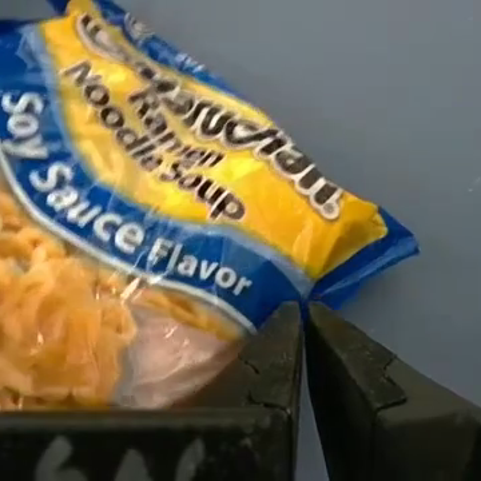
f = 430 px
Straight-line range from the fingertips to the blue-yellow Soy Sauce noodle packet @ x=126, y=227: 5 cm.
